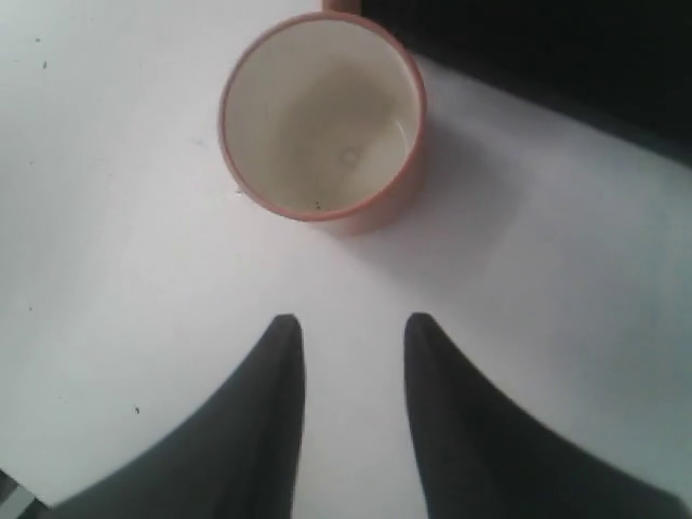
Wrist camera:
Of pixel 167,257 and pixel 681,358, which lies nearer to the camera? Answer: pixel 681,358
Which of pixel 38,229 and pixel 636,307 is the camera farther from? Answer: pixel 38,229
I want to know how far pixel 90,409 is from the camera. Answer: 31.6 centimetres
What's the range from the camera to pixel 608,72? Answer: 28.8 centimetres
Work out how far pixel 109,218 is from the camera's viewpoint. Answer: 32.9 centimetres
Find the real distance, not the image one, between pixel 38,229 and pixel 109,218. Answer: 4.7 centimetres
